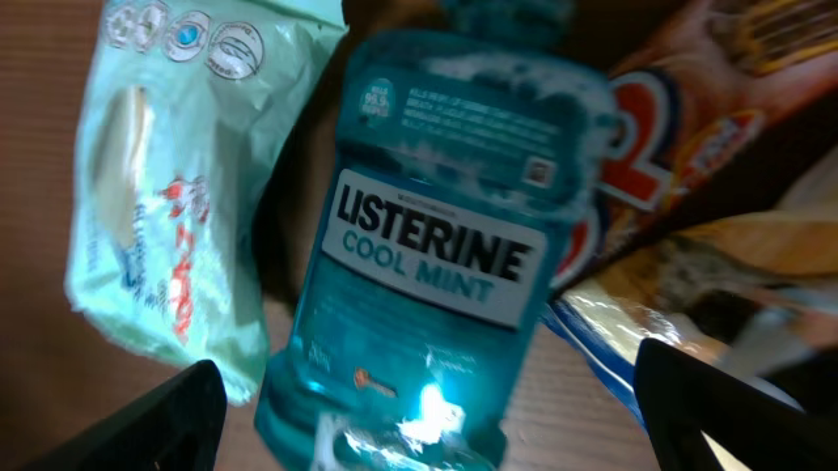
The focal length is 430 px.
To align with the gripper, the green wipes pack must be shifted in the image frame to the right.
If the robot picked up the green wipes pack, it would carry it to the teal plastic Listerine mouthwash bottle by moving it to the right in the frame.
